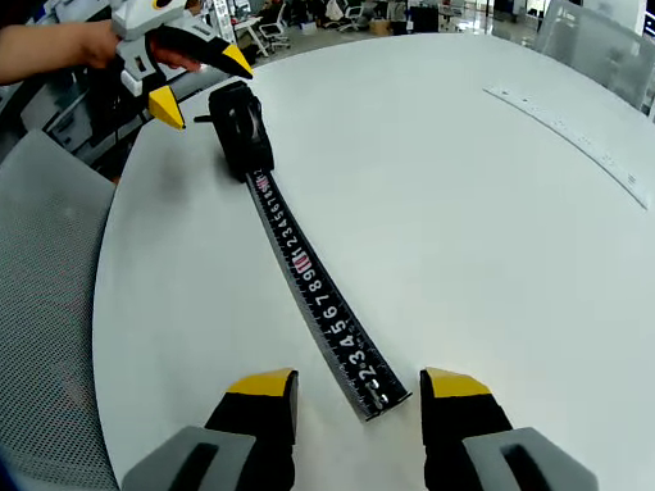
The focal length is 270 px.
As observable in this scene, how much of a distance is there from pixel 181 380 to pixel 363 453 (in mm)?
123

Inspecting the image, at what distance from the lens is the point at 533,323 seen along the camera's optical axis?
5.03 inches

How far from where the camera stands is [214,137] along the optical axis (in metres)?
0.333

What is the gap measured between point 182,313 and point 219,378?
0.199 feet

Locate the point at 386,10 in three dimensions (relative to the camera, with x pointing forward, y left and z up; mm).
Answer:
(3351, -914, 4103)

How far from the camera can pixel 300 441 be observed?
11.8 centimetres

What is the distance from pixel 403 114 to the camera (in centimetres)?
28.4

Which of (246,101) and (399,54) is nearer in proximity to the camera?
(246,101)

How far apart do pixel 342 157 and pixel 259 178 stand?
8.0 cm

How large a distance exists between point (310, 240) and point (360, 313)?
0.218ft

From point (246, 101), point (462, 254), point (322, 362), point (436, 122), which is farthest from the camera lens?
point (436, 122)

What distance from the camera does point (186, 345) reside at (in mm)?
162

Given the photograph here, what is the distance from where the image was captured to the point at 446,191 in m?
0.202

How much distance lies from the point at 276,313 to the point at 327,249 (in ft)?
0.184

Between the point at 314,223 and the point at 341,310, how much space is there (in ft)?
0.263

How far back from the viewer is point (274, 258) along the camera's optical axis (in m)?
0.192

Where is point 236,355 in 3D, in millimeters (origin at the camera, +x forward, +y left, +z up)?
(154, 58, -68)

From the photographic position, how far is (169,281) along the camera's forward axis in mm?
198

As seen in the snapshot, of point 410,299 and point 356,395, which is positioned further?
point 410,299

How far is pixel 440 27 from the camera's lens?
3.469 metres

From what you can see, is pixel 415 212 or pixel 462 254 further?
pixel 415 212

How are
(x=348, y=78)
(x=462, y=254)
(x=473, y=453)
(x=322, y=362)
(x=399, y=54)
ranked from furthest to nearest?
(x=399, y=54)
(x=348, y=78)
(x=462, y=254)
(x=322, y=362)
(x=473, y=453)

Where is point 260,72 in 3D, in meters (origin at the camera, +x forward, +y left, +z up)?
(0.503, 0.155, 0.380)
